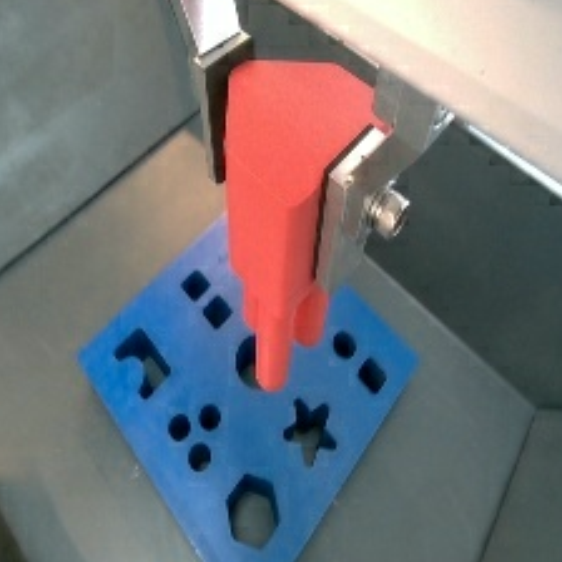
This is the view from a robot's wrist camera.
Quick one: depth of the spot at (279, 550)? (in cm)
29.8 cm.
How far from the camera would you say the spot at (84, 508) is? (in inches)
13.5 in.
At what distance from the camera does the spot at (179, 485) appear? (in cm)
31.2 cm.
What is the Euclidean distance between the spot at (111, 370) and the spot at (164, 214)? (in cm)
19.1 cm.
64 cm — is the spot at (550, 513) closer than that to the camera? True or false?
True.
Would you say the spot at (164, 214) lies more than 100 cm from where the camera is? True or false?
False.
